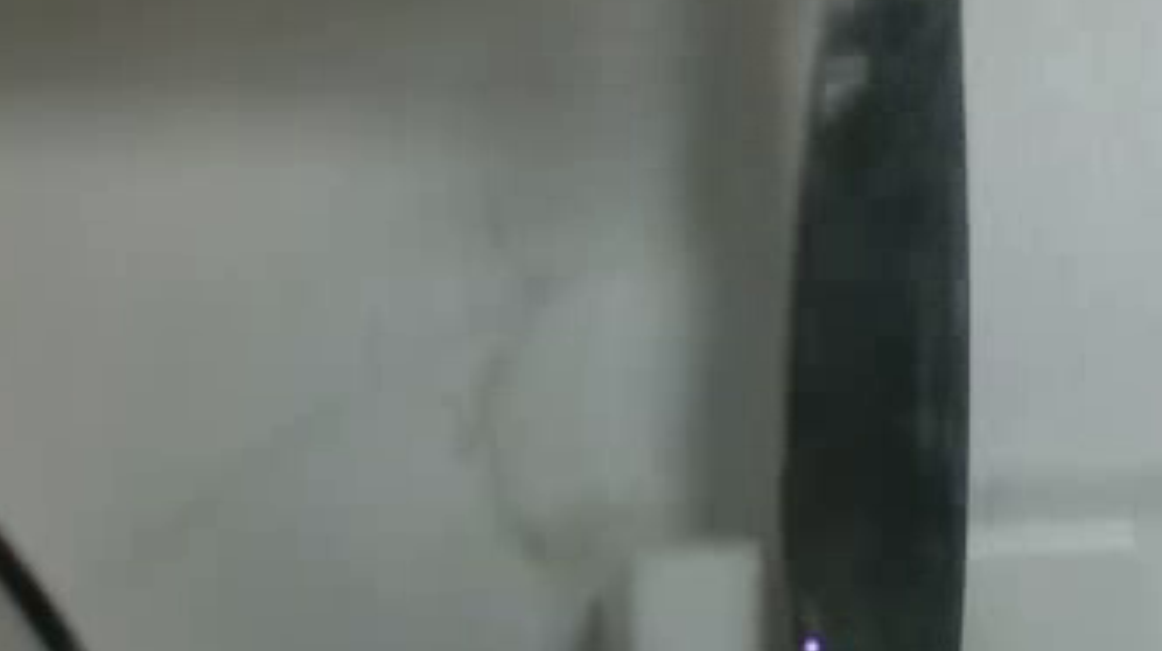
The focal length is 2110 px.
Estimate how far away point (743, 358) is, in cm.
21.4
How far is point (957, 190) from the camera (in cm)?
17.5
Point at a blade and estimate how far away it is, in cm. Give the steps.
Pixel: (880, 299)
Edge pixels: (790, 437), (965, 441)
Size in pixels = √((965 − 790)² + (441 − 437)²) = 175 px
Real size ≈ 1.4 cm
Depth = focal length × real size / size in pixels = 2110 × 1.4 / 175 = 16.9 cm
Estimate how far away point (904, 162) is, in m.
0.175
